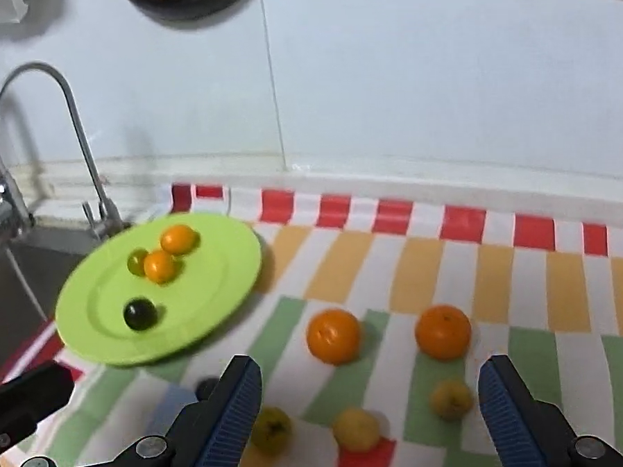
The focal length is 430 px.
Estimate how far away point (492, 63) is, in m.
0.360
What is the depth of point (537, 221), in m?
0.417
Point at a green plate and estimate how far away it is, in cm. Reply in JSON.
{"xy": [218, 273], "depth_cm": 38.9}
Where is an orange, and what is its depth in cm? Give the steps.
Location: (442, 332)
Opposite edges: (415, 332), (471, 332)
Size in the image = 471 - 415 = 56 px
Physical size ≈ 4.0 cm
Distance = focal length · physical size / size in the image = 430 · 4.0 / 56 = 30.7 cm
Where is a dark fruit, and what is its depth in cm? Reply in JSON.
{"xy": [141, 313], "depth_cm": 32.2}
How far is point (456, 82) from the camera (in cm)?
37.9
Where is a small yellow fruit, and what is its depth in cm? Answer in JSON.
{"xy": [357, 432], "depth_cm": 23.7}
